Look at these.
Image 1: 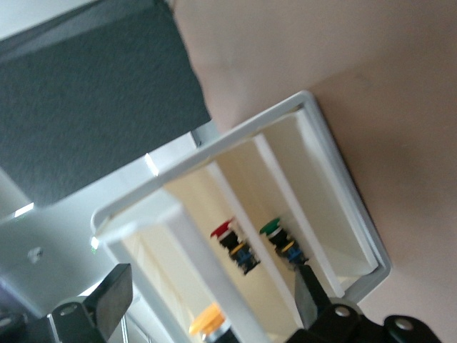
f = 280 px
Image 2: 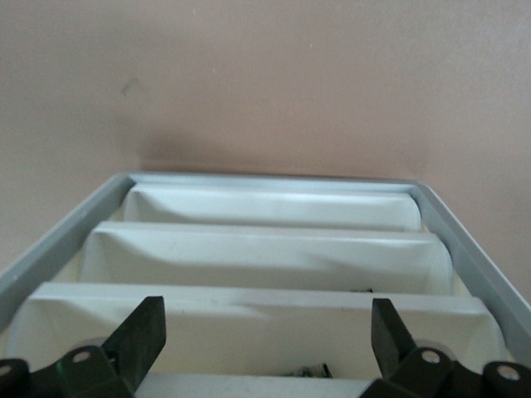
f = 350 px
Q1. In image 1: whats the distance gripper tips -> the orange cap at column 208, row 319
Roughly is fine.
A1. The gap is 76 millimetres.

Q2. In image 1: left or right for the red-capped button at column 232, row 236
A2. right

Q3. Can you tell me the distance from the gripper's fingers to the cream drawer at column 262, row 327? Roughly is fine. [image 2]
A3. The fingertips are 36 millimetres from the cream drawer at column 262, row 327.

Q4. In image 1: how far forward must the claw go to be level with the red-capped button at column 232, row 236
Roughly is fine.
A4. Around 239 millimetres forward.

